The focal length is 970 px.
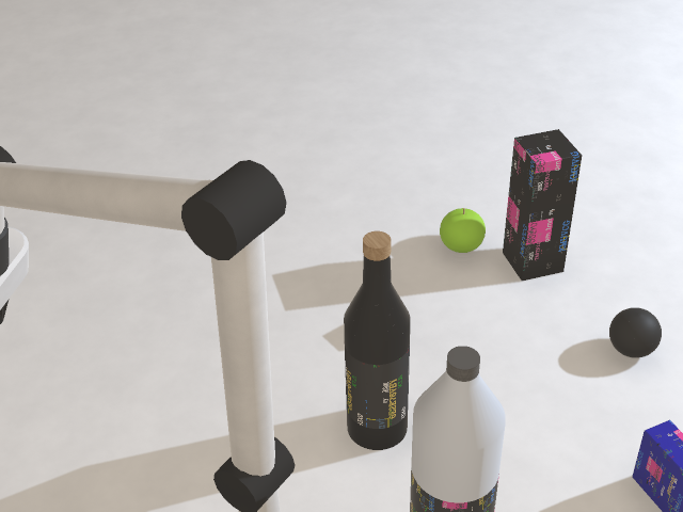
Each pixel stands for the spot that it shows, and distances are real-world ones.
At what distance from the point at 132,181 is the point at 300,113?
1022 mm

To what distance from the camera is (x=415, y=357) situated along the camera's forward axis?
1.320 meters

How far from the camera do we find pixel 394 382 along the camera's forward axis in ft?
3.704

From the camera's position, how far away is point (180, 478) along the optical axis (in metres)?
1.172

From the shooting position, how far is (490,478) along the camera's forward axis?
0.945 meters

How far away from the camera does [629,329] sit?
4.172ft

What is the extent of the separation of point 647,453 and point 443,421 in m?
0.339

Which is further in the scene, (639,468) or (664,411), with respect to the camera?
(664,411)

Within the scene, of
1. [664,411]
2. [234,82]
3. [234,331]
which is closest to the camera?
[234,331]

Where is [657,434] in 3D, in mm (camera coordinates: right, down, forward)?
(355, 201, 1099)

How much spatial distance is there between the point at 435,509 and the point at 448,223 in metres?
0.581

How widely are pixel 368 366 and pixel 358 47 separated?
1.068 metres

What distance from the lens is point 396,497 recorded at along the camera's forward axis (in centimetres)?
114.4

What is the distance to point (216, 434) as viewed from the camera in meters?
1.223

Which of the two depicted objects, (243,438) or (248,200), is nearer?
(248,200)

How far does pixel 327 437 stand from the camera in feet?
3.988

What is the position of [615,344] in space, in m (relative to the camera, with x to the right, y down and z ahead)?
(0.361, 0.116, 1.291)

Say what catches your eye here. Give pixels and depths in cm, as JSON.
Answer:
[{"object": "ball", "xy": [635, 333], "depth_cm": 126.8}, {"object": "bottle", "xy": [457, 441], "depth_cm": 89.9}, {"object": "box", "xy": [540, 203], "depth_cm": 135.0}]
